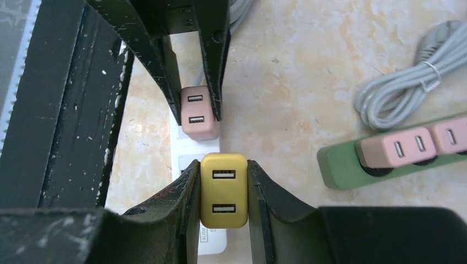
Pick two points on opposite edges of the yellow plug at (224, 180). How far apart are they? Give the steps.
Physical size ≈ 4.0 cm
Edge pixels: (224, 153), (224, 227)
Size in pixels = 227 - 153 = 74 px
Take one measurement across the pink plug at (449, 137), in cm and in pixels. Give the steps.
Physical size ≈ 2.7 cm
Edge pixels: (445, 120), (453, 153)
Size in pixels = sqrt((453 - 445)^2 + (153 - 120)^2) = 34 px
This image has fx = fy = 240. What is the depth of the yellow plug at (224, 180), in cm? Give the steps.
Distance from the camera = focal length * physical size / size in pixels = 240 * 4.0 / 74 = 13.0 cm
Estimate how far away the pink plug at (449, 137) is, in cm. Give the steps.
Distance from the camera = focal length * physical size / size in pixels = 240 * 2.7 / 34 = 19.1 cm
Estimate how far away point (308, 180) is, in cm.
26.0
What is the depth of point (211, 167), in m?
0.13
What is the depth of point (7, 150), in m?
0.26
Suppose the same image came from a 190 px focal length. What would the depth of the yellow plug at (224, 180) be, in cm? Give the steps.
Distance from the camera = focal length * physical size / size in pixels = 190 * 4.0 / 74 = 10.3 cm
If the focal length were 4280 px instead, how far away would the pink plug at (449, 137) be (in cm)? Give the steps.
Distance from the camera = focal length * physical size / size in pixels = 4280 * 2.7 / 34 = 339.9 cm
